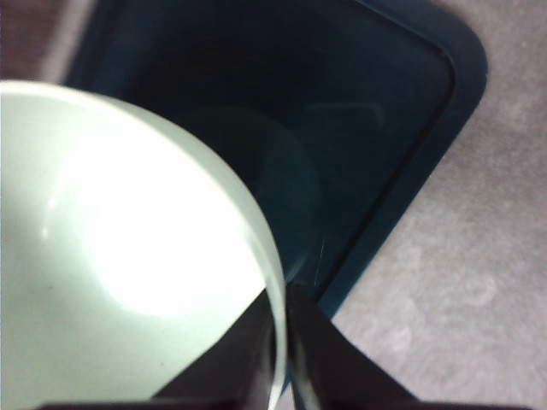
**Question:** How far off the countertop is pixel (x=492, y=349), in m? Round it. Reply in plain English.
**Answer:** Its height is 0.00 m.

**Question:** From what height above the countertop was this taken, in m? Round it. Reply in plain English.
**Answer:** The camera is at 0.17 m.

